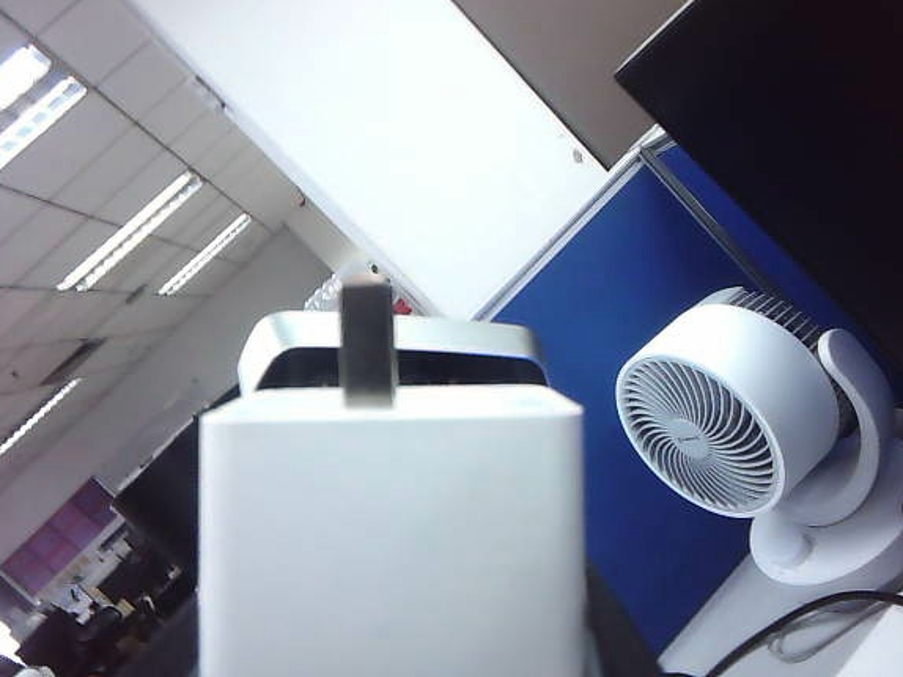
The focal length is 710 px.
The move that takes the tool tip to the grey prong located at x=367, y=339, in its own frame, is 0.2 inches to the left, 1.2 inches up and 0.4 inches forward.
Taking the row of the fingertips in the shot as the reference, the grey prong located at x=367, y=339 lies above it.
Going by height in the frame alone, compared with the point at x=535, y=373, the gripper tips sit lower.
